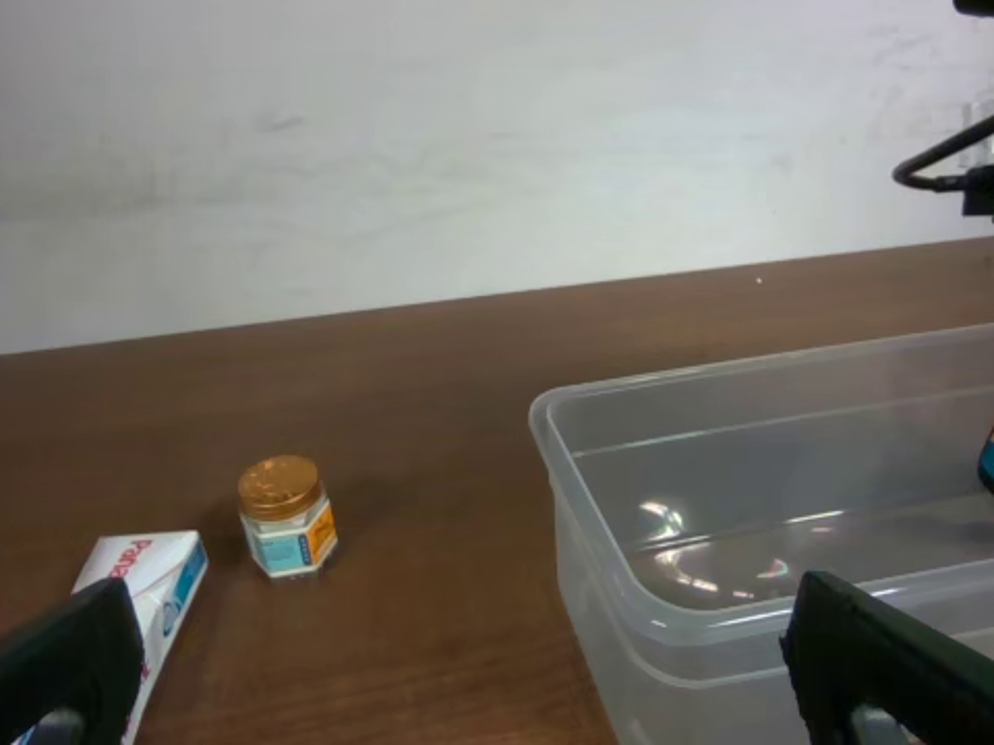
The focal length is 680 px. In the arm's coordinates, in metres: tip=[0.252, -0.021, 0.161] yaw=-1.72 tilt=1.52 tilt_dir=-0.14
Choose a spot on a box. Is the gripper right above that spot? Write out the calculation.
Box: at (746, 472)
Where the gripper would land: below the image
Offset right in the image ≈ 0.125 m
Offset up in the image ≈ 0.194 m
Image right, in the arm's axes = (cos(yaw), sin(yaw)) = (cos(-1.72), sin(-1.72)) = (-0.149, -0.989)
Image up, in the arm's axes = (-sin(yaw), cos(yaw)) = (0.989, -0.149)
Move = offset right × image right + offset up × image up = 0.125 × (-0.149, -0.989) + 0.194 × (0.989, -0.149) = (0.173, -0.153) m
New position = tip + move = (0.252, -0.021) + (0.173, -0.153) = (0.425, -0.174) m
Distance to move = √(0.173² + (-0.153)²) = 0.231 m
Lined up (within 0.02 m)? 0.231 ≥ 0.02, so no
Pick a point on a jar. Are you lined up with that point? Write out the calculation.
Jar: at (286, 516)
Where the gripper would land: below the image
Offset right in the image ≈ -0.095 m
Offset up in the image ≈ 0.179 m
Image right, in the arm's axes = (cos(yaw), sin(yaw)) = (cos(-1.72), sin(-1.72)) = (-0.149, -0.989)
Image up, in the arm's axes = (-sin(yaw), cos(yaw)) = (0.989, -0.149)
Move = offset right × image right + offset up × image up = -0.095 × (-0.149, -0.989) + 0.179 × (0.989, -0.149) = (0.191, 0.067) m
New position = tip + move = (0.252, -0.021) + (0.191, 0.067) = (0.443, 0.046) m
Distance to move = √(0.191² + 0.067²) = 0.202 m
Lined up (within 0.02 m)? 0.202 ≥ 0.02, so no
